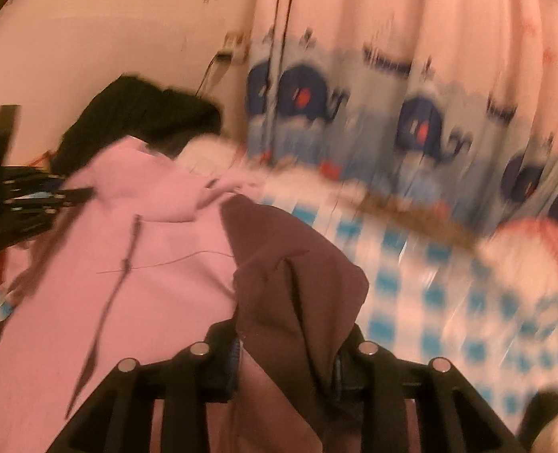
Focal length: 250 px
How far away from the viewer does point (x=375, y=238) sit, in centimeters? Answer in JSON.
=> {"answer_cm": 51.8}
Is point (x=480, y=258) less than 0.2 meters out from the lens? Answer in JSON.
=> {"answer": false}
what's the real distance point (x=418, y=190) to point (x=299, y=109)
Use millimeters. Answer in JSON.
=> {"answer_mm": 465}
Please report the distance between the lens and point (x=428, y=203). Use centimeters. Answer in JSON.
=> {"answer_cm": 67.2}
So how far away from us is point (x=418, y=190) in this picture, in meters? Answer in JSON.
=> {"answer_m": 0.663}
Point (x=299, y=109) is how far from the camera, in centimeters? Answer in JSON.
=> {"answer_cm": 76.0}
